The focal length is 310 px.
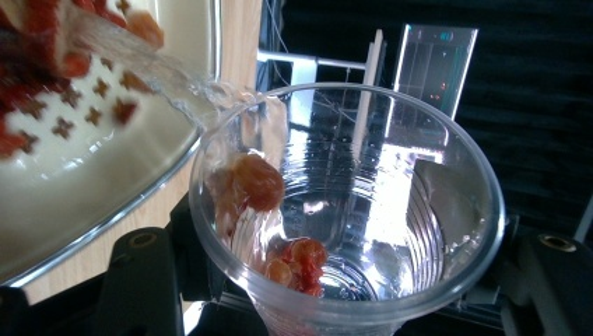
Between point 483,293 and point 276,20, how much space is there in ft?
6.833

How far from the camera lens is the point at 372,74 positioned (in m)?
1.413

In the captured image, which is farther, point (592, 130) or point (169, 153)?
point (592, 130)

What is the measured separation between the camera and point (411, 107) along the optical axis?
0.367 ft

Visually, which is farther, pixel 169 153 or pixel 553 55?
pixel 553 55

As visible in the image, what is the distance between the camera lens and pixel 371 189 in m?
0.146

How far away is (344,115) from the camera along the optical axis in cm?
13.0

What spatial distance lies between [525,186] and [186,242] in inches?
93.94

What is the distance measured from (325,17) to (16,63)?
6.836 ft

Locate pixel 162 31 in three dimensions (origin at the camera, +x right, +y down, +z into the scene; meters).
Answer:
(-0.057, -0.058, 0.130)

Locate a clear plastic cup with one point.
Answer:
[348,210]

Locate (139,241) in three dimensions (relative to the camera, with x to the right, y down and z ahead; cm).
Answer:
(-3.5, 1.7, 6.8)

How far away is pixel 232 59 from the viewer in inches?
16.29

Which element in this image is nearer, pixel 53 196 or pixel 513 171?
pixel 53 196

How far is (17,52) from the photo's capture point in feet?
0.230

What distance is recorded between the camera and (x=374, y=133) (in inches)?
5.16

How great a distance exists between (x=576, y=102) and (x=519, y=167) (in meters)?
0.459

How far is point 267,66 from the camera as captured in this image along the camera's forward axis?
75.76 inches
